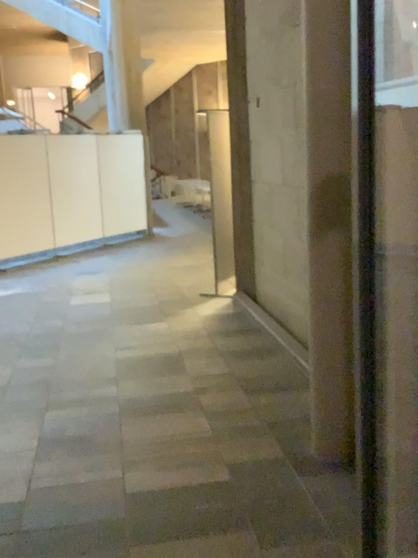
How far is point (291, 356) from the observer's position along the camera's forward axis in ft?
15.5

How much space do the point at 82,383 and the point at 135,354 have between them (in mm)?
659

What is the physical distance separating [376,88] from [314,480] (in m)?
1.82

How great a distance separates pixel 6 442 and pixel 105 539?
1163mm

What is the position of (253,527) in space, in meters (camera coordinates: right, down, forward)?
(0.18, 1.02, 2.65)

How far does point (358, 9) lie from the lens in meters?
1.91

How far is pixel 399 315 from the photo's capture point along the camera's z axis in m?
2.07

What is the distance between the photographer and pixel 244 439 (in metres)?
3.44

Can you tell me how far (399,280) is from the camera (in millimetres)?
2040

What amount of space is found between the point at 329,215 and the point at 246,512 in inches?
53.8

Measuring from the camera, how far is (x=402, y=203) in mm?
1977

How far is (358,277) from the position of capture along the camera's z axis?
2.25 meters

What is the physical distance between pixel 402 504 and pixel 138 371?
264 cm

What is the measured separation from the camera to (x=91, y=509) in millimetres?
2815

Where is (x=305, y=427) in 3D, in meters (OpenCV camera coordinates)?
(0.53, 0.82, 3.55)

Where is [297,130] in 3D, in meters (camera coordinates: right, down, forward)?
(0.67, -1.13, 4.77)

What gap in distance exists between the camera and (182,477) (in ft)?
10.1
